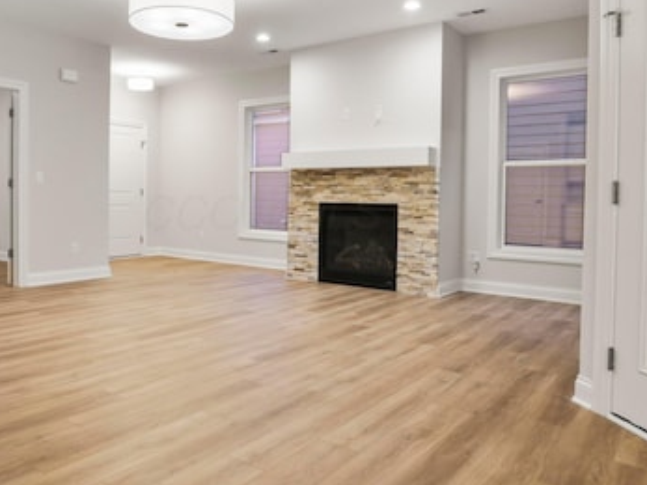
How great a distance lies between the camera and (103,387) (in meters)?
2.86

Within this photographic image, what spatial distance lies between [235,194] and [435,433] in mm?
6021

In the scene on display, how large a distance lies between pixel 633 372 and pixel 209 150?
6.71 meters

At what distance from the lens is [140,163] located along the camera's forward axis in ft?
28.4

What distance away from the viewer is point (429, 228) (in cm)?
593

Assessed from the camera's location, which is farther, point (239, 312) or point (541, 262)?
point (541, 262)

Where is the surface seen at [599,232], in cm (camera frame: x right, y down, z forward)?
(124, -5, 276)

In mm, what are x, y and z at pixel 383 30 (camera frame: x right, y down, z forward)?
(606, -2232, 6016)

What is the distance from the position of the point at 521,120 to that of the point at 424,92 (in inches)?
43.7

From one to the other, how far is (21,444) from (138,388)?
73cm

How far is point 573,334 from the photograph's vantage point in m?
4.49

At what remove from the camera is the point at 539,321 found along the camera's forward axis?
4915mm

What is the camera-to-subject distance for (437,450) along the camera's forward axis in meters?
2.35

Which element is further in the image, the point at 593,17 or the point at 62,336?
the point at 62,336

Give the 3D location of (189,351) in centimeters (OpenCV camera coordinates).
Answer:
(-86, 68, 358)

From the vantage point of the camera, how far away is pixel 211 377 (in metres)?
3.09

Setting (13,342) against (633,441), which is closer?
(633,441)

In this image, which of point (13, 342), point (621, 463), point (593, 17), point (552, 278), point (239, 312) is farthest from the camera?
point (552, 278)

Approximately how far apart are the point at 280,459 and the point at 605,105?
81.9 inches

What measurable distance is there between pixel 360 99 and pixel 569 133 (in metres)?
2.10

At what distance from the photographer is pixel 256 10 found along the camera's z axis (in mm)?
5236

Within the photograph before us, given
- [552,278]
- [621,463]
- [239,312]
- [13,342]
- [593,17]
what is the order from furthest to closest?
[552,278], [239,312], [13,342], [593,17], [621,463]

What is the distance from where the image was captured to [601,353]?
2.81 meters
